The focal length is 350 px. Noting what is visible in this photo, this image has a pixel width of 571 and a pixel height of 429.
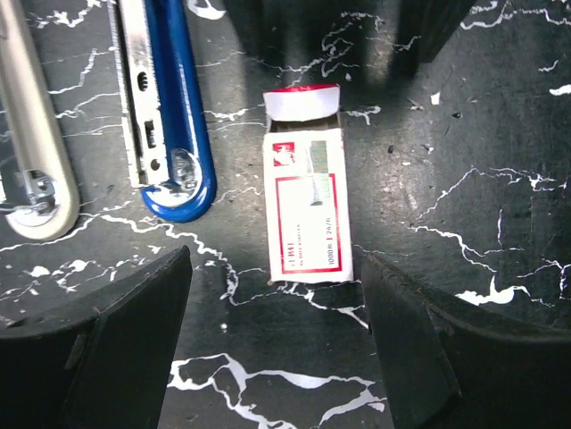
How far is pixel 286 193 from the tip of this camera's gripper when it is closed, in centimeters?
3.0

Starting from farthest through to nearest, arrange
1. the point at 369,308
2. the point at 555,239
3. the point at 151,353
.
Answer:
the point at 555,239 → the point at 369,308 → the point at 151,353

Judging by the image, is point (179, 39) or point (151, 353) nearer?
point (151, 353)

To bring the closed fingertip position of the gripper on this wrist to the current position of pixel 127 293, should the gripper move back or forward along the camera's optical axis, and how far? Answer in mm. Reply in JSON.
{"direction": "back", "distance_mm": 54}

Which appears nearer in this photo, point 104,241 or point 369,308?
point 369,308

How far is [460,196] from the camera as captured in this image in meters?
0.165

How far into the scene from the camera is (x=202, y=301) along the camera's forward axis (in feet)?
0.572

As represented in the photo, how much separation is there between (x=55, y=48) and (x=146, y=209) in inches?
3.91

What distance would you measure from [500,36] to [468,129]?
0.154 feet

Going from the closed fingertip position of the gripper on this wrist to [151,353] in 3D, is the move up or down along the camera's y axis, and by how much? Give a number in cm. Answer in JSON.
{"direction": "down", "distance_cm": 2.3}

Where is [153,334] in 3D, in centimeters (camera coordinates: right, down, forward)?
(-3.9, 3.6, 10.8)

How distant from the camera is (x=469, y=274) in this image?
0.164 m

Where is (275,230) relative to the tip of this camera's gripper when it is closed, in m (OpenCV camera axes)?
(0.000, -0.013, 0.006)

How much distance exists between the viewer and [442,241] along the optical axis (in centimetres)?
16.6

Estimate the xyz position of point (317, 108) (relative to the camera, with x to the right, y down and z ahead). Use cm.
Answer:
(1.7, -4.8, 15.7)

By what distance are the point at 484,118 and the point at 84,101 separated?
0.201 meters

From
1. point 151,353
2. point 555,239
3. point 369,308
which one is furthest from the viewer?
point 555,239

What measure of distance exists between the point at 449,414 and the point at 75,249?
17.9cm

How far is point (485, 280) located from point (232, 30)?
0.173 m

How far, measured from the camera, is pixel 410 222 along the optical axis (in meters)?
0.167

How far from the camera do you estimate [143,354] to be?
10.0 cm

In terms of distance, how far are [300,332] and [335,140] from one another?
92mm

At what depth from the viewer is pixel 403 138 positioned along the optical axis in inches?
6.61

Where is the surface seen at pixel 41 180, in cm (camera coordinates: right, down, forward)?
(-12.2, -1.8, 17.8)

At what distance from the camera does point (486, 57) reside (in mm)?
166

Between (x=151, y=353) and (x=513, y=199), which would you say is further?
(x=513, y=199)

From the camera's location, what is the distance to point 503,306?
0.163m
